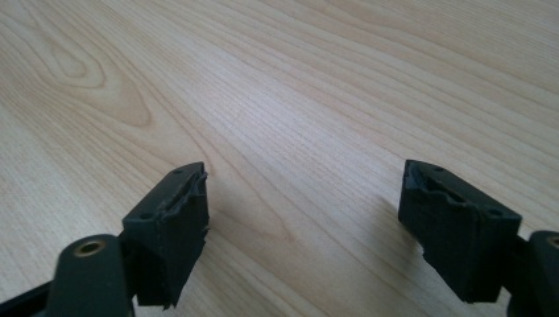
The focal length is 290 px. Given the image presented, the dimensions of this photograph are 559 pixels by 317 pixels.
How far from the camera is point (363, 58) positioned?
148 millimetres

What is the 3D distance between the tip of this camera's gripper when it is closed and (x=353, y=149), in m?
0.03

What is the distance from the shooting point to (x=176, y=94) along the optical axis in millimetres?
136

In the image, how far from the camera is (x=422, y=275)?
95mm

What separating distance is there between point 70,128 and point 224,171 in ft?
0.24

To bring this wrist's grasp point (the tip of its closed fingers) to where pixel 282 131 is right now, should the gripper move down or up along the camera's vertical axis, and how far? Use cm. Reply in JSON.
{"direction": "up", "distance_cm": 1.8}

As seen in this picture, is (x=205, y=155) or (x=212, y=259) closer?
(x=212, y=259)

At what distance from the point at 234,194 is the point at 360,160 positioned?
53 mm

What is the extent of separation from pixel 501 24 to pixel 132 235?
20.7cm

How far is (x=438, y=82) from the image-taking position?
0.14 metres

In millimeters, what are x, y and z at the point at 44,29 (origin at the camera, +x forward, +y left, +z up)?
(161, 133, 73)

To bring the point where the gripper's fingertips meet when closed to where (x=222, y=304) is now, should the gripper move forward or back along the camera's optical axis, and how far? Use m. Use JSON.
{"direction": "back", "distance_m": 0.021}

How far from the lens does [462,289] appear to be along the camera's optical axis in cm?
6.4

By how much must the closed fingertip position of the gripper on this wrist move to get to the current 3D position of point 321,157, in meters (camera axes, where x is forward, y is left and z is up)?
(0.006, -0.008, 0.007)

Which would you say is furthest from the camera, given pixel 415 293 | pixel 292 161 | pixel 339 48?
pixel 339 48

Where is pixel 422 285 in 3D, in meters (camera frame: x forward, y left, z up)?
(0.094, -0.047, -0.042)

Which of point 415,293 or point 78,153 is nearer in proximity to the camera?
point 415,293

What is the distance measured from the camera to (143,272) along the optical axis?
0.204 feet

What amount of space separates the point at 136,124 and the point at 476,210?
0.13 m

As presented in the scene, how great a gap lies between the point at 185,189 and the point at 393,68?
4.72 inches

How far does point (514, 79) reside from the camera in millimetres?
139

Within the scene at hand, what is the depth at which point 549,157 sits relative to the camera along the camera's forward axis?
118 mm

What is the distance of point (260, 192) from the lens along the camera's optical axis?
0.11 metres

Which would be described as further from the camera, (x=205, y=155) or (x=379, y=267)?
(x=205, y=155)

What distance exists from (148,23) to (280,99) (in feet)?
0.31

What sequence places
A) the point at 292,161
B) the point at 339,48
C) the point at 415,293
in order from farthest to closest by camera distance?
the point at 339,48
the point at 292,161
the point at 415,293

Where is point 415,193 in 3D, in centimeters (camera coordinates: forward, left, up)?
(8.1, -3.9, -1.0)
